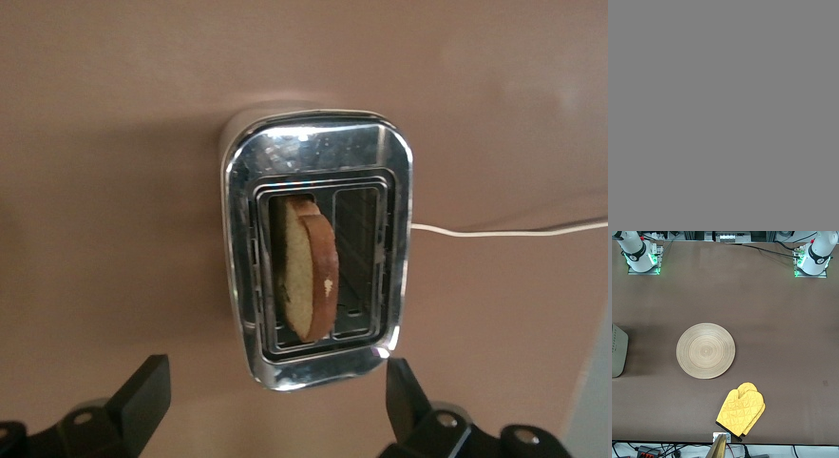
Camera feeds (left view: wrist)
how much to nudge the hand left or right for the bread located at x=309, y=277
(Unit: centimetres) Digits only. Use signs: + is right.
1.4
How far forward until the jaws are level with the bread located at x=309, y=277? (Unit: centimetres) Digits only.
9.3
